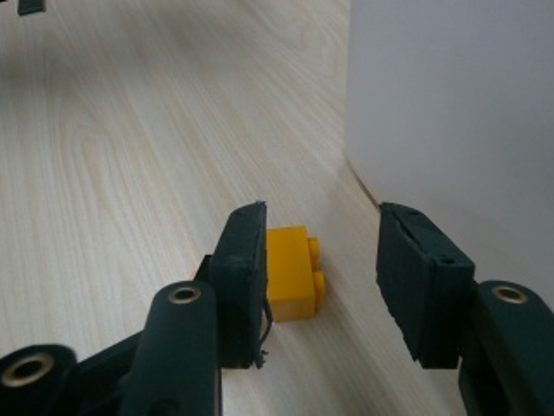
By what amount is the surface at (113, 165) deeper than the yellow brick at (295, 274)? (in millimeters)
80 mm.

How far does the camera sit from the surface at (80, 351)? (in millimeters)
172 mm.

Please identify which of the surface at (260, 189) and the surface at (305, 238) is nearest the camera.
The surface at (305, 238).

